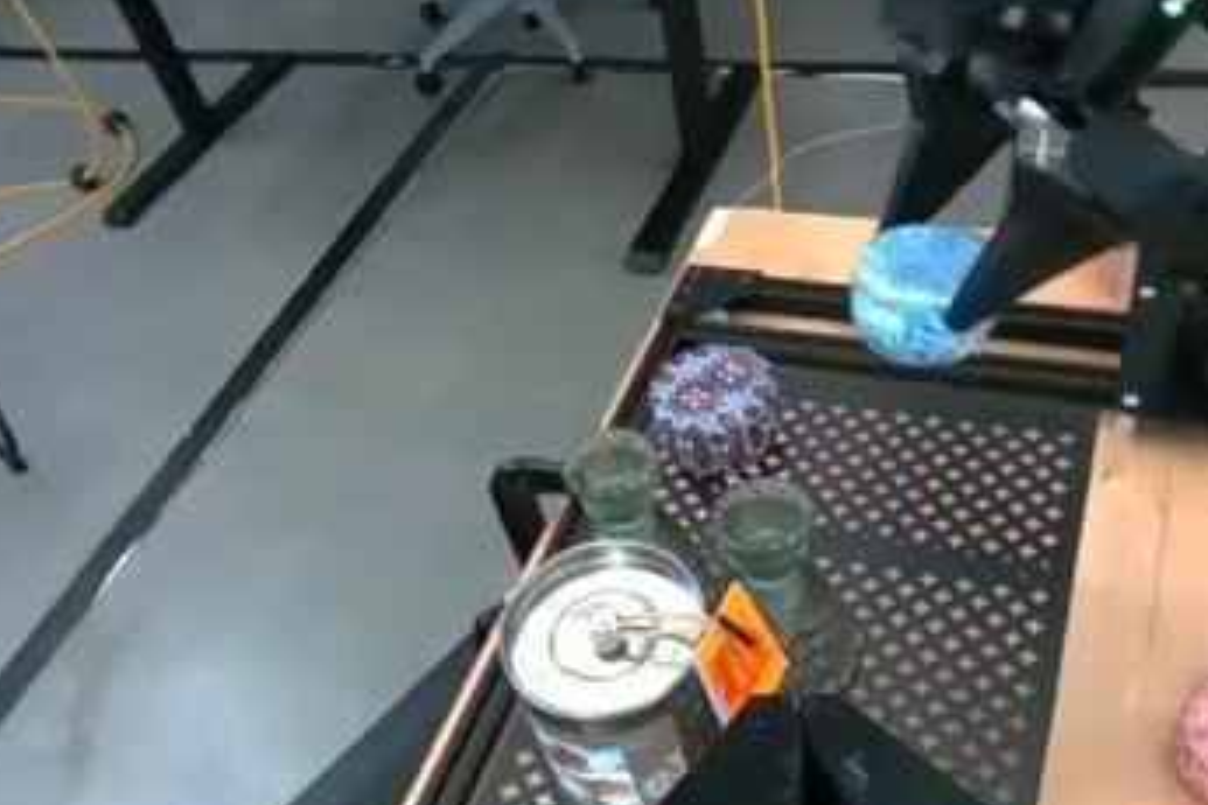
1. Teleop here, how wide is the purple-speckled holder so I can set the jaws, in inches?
Roughly 2.4 inches.
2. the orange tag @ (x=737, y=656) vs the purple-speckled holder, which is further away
The purple-speckled holder.
